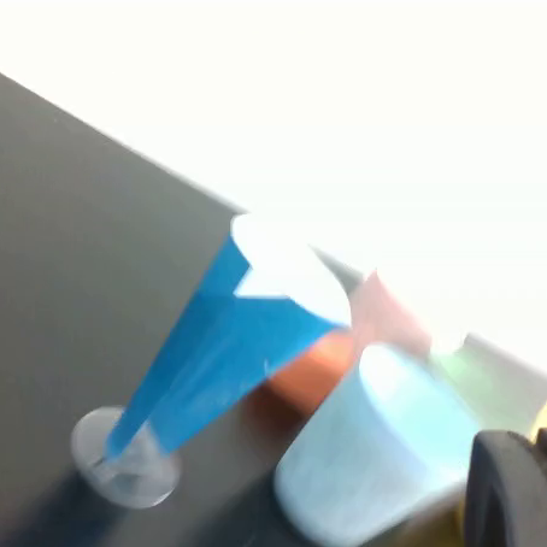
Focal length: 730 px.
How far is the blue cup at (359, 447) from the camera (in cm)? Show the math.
Actual size ≈ 7.0 cm
Edge pixels: (317, 413), (429, 504)
Apparent size = √((429 - 317)² + (504 - 413)²) = 144 px
Depth = focal length × actual size / apparent size = 730 × 7.0 / 144 = 35.5 cm
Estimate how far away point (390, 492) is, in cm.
35.0
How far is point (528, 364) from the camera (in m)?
0.848
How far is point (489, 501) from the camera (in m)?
0.105
